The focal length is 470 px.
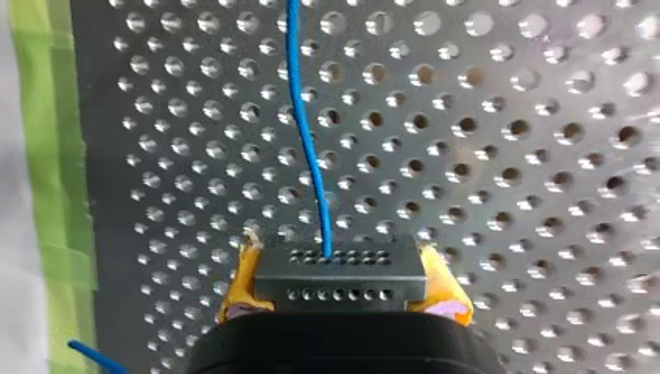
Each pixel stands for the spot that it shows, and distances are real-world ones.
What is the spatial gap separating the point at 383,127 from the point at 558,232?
0.288 feet

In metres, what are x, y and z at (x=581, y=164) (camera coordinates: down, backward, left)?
(-0.014, -0.191, -0.101)

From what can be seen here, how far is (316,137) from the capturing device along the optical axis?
0.722 feet

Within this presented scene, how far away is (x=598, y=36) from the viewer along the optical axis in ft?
0.575

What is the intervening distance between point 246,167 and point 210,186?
2.5 cm

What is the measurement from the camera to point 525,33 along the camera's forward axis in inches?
7.16

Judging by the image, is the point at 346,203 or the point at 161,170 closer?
the point at 346,203

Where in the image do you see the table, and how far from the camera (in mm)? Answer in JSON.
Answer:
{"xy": [505, 156], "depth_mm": 198}

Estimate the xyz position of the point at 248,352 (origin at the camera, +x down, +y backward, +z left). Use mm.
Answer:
(25, -78, 14)

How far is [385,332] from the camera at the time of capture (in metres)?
0.082

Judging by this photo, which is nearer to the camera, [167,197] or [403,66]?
[403,66]

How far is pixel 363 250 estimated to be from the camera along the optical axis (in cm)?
12.3

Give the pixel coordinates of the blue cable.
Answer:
[307,147]

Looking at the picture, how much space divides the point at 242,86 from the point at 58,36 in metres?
0.107

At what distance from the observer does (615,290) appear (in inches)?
7.97

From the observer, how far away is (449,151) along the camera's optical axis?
0.204m

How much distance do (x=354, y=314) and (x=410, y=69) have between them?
139 millimetres

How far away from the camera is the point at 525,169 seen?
0.198 meters

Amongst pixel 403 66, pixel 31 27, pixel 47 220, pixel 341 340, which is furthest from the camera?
pixel 47 220
